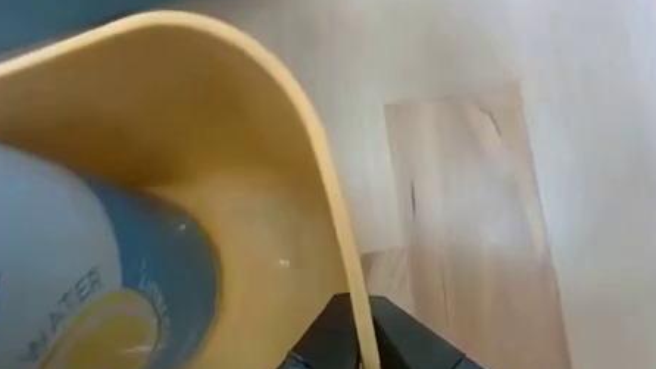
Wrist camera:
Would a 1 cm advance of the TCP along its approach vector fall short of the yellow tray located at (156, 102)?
yes
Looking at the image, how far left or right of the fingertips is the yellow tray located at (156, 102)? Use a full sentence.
The lateral shift required before the jaws line up with the yellow tray located at (156, 102) is 5.0 cm to the left.
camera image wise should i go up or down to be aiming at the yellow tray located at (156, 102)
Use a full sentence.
To face the yellow tray located at (156, 102) head-on, the arm should shift in its camera frame up.
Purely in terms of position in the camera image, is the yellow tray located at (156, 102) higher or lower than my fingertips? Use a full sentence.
The yellow tray located at (156, 102) is higher in the camera image.
